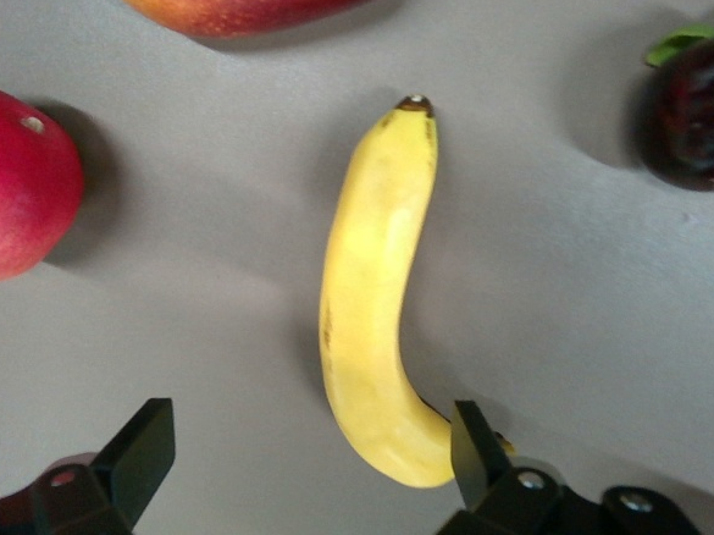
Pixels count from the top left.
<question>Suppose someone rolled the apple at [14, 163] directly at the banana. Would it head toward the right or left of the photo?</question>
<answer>right</answer>
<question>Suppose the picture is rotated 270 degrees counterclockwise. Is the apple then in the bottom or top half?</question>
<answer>top</answer>
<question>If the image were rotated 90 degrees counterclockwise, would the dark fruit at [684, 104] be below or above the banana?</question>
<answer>above</answer>
